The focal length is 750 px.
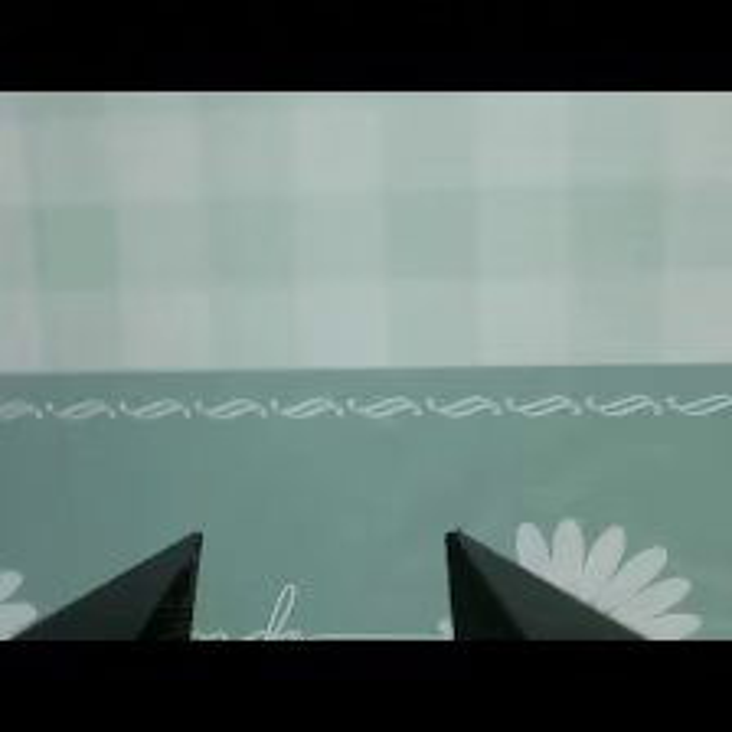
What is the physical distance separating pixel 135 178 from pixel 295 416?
0.429 feet

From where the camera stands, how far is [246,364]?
13.73 inches

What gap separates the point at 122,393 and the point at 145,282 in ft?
0.175

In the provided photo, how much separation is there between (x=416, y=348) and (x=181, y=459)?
0.403 feet

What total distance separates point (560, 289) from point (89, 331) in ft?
0.711

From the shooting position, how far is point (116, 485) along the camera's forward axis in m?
0.361

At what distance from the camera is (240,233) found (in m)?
0.340

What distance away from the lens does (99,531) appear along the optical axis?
14.33 inches

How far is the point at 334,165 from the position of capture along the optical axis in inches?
13.15

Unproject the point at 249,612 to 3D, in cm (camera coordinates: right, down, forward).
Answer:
(-3.3, 10.0, 36.4)

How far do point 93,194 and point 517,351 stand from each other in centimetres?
20.6

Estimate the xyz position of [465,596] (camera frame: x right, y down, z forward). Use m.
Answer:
(0.035, 0.045, 0.178)

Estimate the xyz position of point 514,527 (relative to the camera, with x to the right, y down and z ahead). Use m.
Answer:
(0.092, 0.057, 0.352)

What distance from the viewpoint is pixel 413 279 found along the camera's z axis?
33.9cm

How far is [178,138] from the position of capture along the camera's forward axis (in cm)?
33.6

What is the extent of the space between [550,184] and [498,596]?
0.758ft

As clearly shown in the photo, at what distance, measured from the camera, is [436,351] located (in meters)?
0.343

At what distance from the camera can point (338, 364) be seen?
0.346 m
